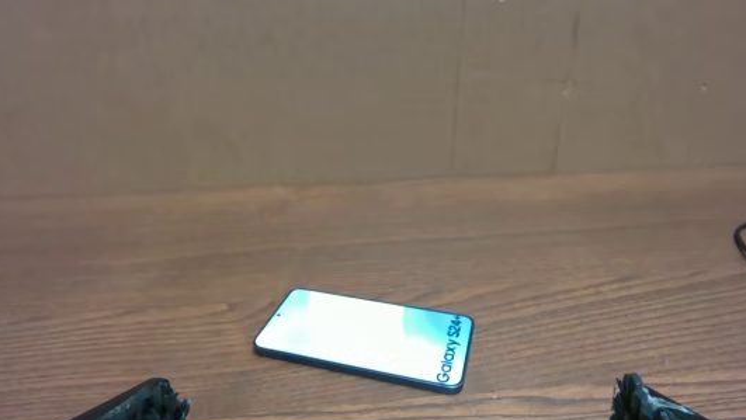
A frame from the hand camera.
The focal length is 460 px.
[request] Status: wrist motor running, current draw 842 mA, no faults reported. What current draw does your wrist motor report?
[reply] The wrist motor reports a current draw of 842 mA.
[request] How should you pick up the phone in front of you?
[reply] Grip it gently by its edges and avoid pressing hard on the glass screen.
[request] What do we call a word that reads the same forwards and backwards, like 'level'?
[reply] A word like that is called a palindrome.
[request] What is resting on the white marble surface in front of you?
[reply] The surface is brown wood grain, not white marble.
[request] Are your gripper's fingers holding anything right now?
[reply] No, nothing is between my gripper's fingers.
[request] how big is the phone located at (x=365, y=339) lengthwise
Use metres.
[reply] 0.159 m.
